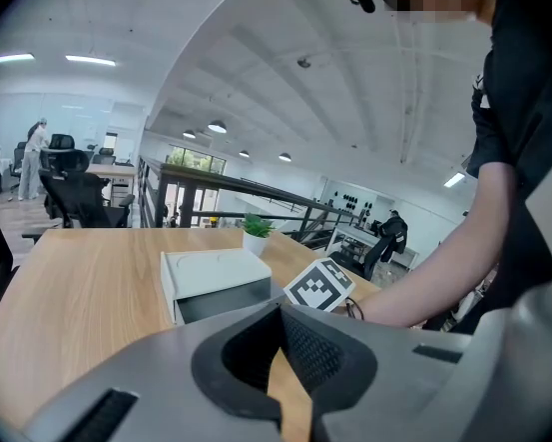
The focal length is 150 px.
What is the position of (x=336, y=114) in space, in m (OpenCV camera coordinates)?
(1.606, -2.890, 3.477)

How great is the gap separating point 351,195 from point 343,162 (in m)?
1.244

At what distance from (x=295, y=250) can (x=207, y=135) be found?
6587mm

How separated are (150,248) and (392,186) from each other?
6.002 metres

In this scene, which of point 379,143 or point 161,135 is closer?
point 379,143

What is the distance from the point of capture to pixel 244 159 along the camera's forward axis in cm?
653.1

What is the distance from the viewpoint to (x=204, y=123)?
4.996 metres

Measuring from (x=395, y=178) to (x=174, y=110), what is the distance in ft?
25.467

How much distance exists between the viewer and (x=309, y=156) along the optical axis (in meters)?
5.618

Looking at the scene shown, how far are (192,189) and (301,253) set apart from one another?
0.701 metres

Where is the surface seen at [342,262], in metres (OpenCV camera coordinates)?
(0.854, 0.522, 1.777)

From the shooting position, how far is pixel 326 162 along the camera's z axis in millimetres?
5357

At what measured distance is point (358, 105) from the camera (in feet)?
9.210

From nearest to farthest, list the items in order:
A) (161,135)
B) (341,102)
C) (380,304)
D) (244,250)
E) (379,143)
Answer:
(380,304) < (244,250) < (341,102) < (379,143) < (161,135)

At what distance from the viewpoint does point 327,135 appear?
469.3 centimetres

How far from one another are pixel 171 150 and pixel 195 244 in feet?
20.435

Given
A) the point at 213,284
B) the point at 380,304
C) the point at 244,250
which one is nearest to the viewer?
the point at 380,304

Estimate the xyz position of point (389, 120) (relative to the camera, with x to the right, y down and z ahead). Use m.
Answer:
(2.671, -2.452, 2.746)

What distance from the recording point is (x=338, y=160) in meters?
5.149

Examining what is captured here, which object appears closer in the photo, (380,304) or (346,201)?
(380,304)

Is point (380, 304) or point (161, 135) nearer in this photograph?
point (380, 304)

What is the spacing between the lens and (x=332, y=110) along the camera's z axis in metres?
3.373

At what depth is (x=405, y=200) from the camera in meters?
4.139
